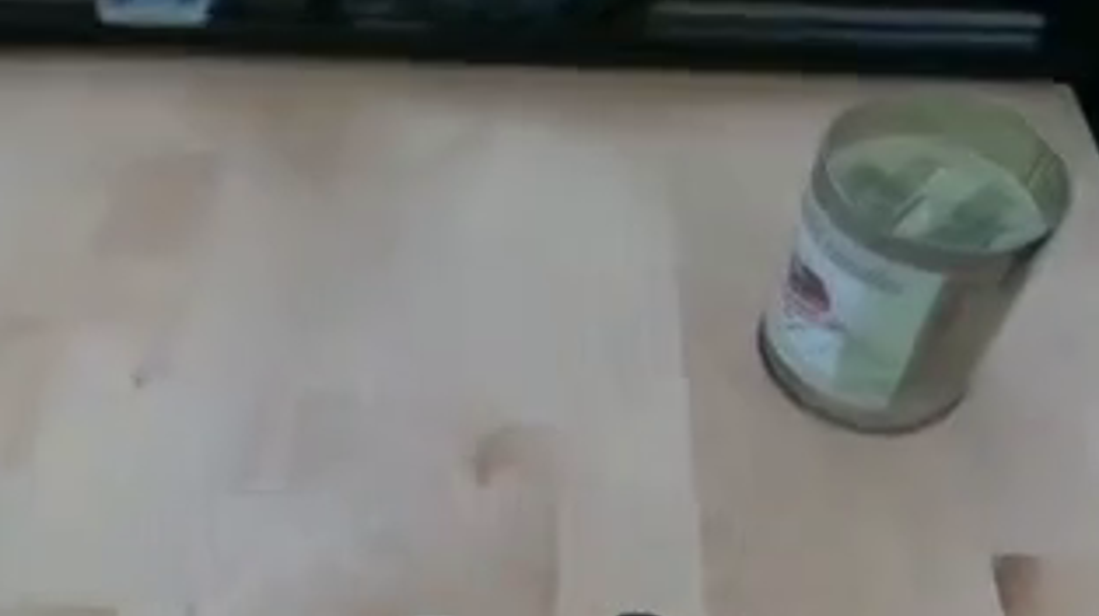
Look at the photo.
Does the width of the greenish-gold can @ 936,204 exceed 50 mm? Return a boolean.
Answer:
True
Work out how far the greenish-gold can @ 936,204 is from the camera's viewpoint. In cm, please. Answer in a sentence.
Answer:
From the lens, the greenish-gold can @ 936,204 is about 35.3 cm away.
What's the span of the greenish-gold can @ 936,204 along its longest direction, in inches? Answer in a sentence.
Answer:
In the real world, the longest dimension of the greenish-gold can @ 936,204 is about 4.5 in.
